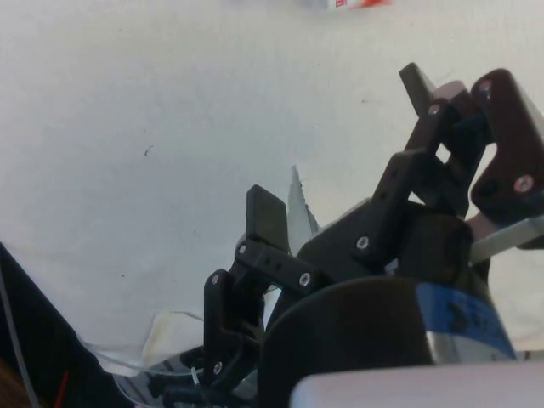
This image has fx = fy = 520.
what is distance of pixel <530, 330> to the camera 748 millimetres
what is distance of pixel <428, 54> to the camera 465 millimetres
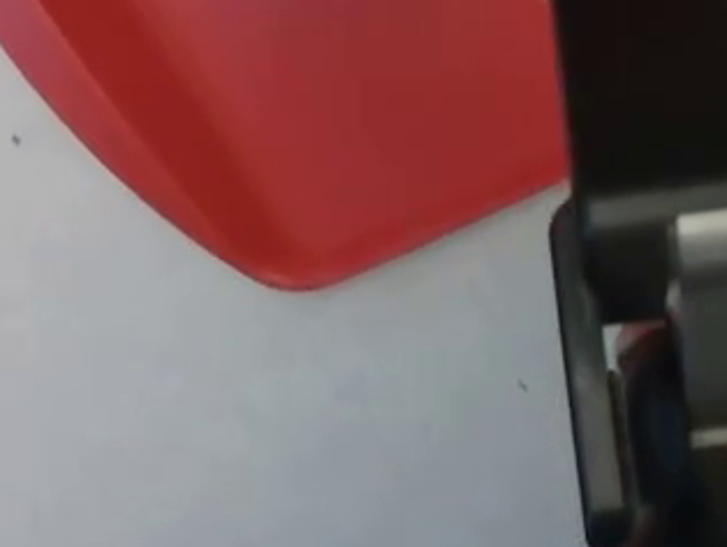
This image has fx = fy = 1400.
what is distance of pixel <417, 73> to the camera 470 millimetres
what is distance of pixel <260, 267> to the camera 501 millimetres
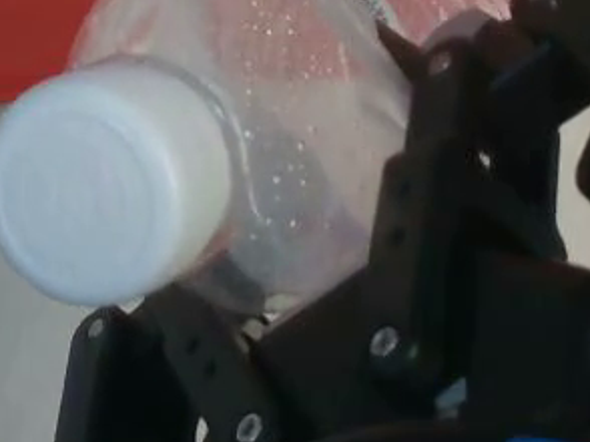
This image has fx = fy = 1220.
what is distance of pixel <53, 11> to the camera 457 millimetres
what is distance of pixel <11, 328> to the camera 498 millimetres
